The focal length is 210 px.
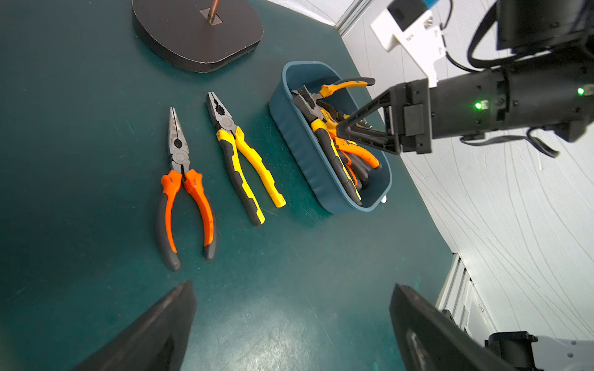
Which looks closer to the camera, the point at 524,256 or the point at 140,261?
the point at 140,261

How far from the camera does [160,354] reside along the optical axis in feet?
0.257

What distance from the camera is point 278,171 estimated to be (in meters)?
0.315

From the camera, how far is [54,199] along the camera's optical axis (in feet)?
0.551

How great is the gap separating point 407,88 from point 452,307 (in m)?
0.511

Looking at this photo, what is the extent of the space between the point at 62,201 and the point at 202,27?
10.34 inches

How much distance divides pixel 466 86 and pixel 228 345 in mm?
324

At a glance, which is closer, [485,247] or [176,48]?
[176,48]

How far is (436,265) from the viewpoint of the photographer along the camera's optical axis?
498mm

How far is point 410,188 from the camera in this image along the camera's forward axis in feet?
1.838

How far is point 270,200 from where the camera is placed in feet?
0.950

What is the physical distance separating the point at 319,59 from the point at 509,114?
1.382 feet

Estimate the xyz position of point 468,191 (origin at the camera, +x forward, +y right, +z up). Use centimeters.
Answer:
(54.3, 45.8, -3.0)

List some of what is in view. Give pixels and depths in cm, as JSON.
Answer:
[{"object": "blue storage box", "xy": [289, 121], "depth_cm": 30.9}]

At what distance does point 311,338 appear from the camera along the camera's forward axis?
255 mm

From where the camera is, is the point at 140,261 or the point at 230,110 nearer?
the point at 140,261

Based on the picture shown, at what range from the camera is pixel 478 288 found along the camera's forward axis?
580mm

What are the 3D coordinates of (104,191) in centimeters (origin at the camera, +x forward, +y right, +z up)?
(18.8, -17.1, -1.0)
